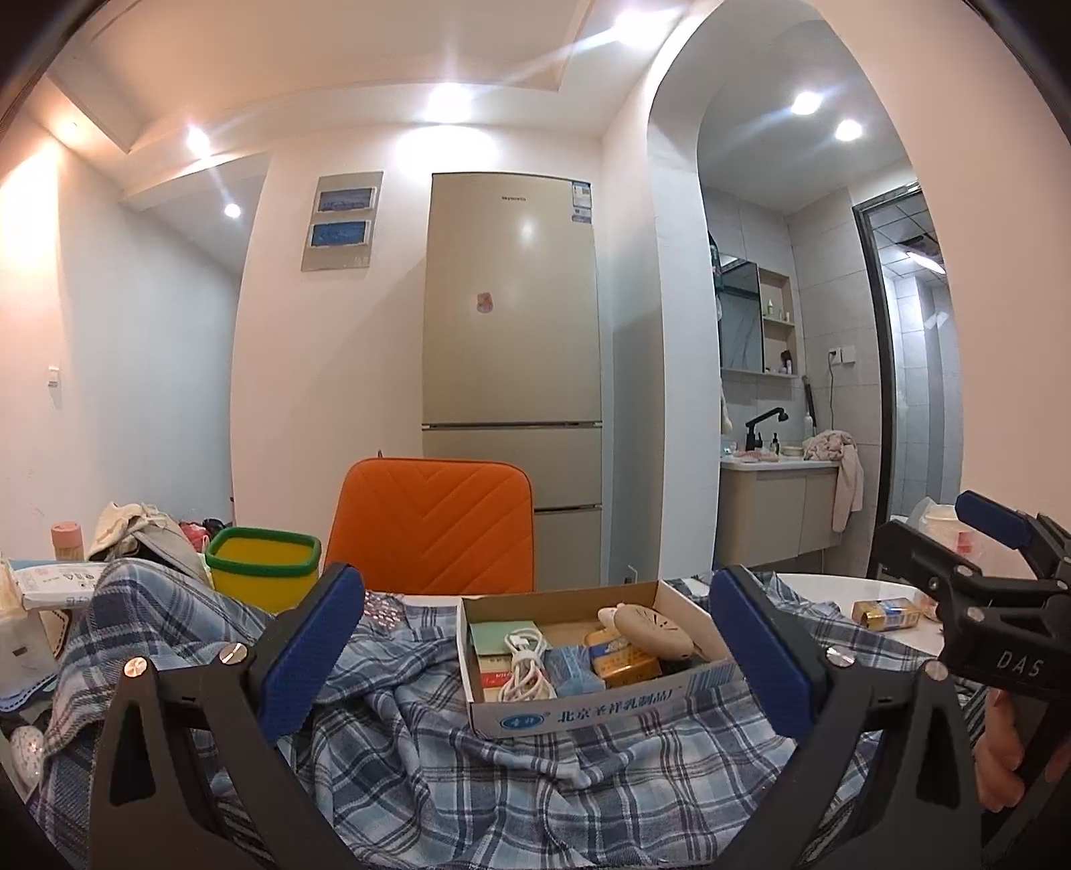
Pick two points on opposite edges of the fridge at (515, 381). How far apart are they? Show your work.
True span ≈ 50.9 cm
Opposite edges: (423, 381), (600, 381)
Span in pixels = 600 - 423 = 177 px
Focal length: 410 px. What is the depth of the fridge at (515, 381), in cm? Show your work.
Depth = focal length · true span / span in pixels = 410 · 50.9 / 177 = 117.9 cm
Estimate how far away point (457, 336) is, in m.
1.11
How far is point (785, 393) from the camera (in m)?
1.91
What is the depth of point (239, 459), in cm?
144.0
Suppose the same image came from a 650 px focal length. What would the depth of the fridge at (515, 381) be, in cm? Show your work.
Depth = focal length · true span / span in pixels = 650 · 50.9 / 177 = 186.9 cm
